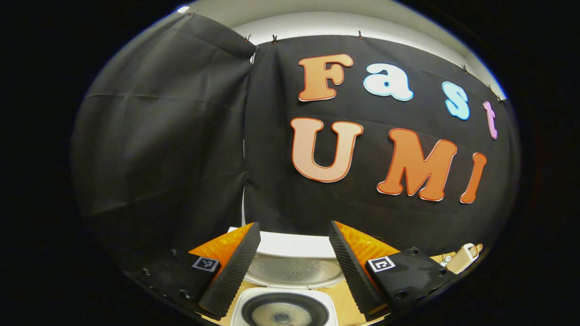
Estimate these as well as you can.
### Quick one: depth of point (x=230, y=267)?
Approx. 2.6 inches

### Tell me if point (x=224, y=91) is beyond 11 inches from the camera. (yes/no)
Yes

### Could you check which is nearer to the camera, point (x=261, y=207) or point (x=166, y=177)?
Point (x=166, y=177)

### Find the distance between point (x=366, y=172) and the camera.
Approx. 22.3 inches

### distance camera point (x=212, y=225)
Approx. 26.3 inches

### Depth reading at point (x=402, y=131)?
Approx. 18.8 inches

